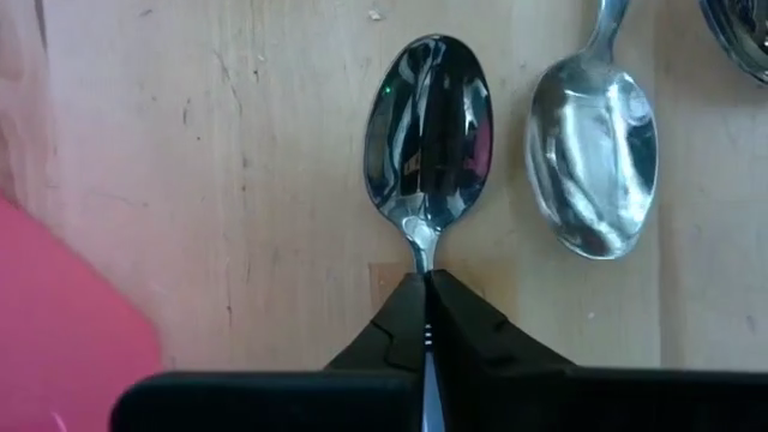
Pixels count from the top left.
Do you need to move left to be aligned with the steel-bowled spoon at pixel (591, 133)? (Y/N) N.
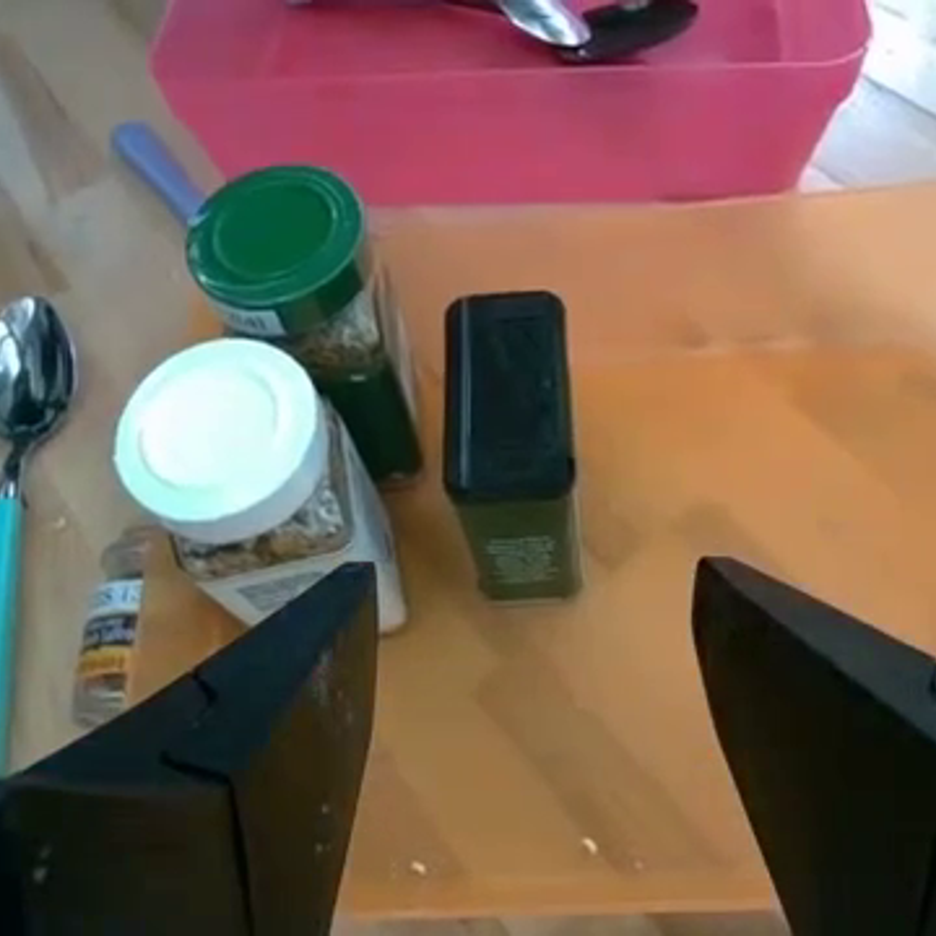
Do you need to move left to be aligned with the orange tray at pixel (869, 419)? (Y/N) N.
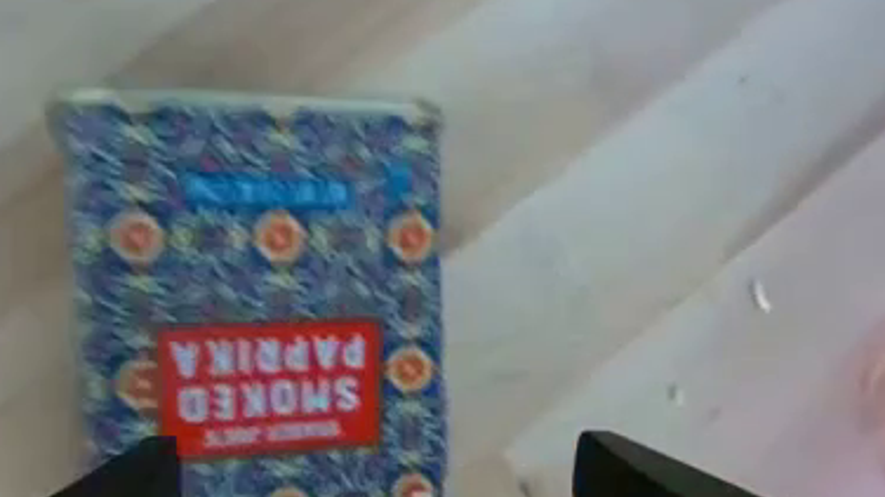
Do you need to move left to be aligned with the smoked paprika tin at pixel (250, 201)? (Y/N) Y.
